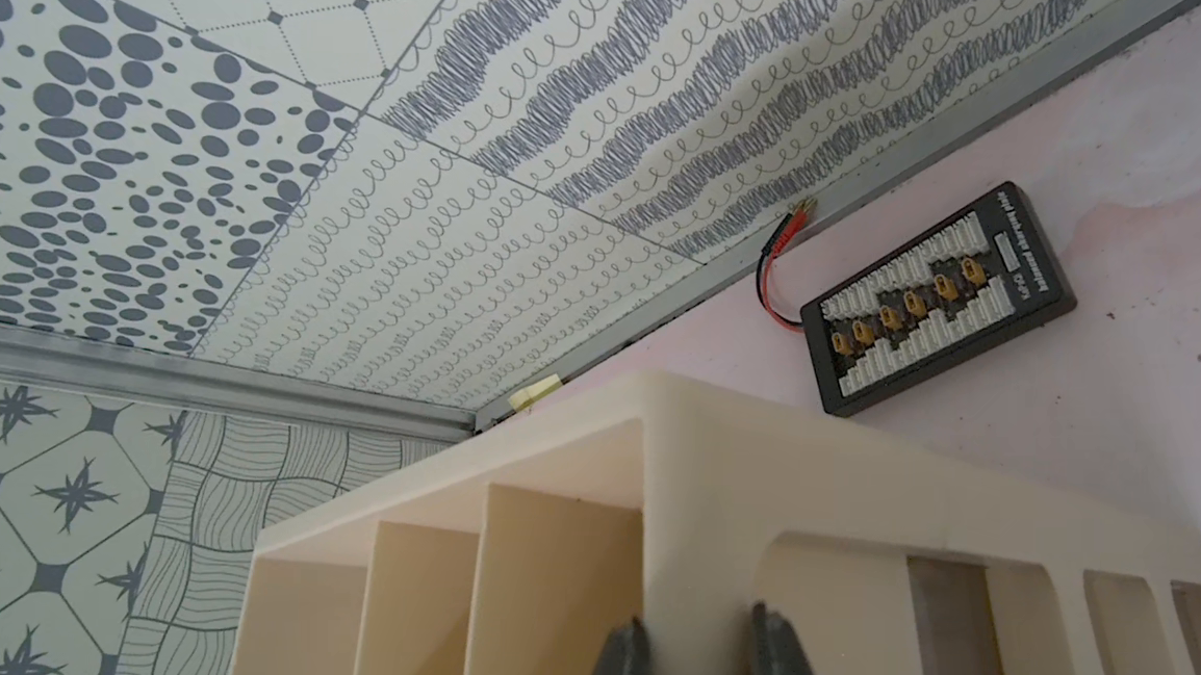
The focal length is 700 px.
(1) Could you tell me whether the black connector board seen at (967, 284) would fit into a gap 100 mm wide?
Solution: yes
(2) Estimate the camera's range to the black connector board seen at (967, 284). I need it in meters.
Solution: roughly 0.364 m
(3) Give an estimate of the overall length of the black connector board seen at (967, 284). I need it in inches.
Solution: roughly 5.5 in
